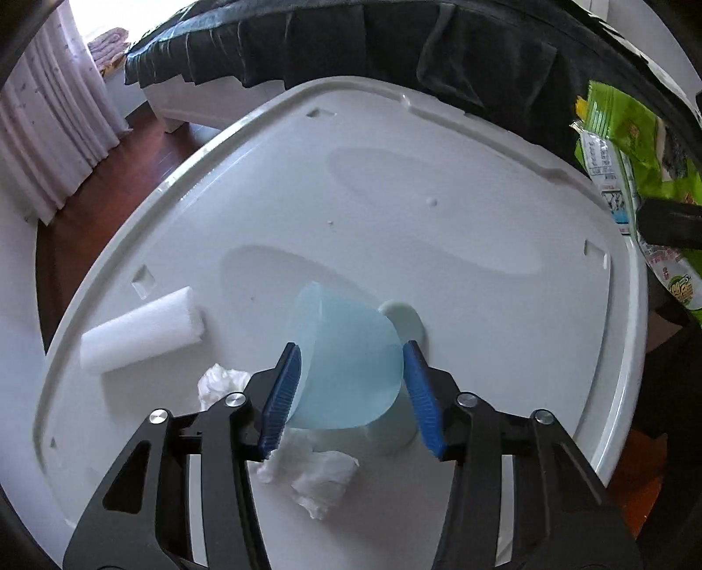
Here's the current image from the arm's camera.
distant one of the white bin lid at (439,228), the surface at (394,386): The white bin lid at (439,228).
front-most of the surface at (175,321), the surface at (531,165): The surface at (175,321).
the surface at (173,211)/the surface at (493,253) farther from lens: The surface at (173,211).
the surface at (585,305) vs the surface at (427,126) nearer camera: The surface at (585,305).
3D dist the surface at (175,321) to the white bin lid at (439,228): 18 centimetres.
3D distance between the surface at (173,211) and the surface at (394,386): 22 centimetres.
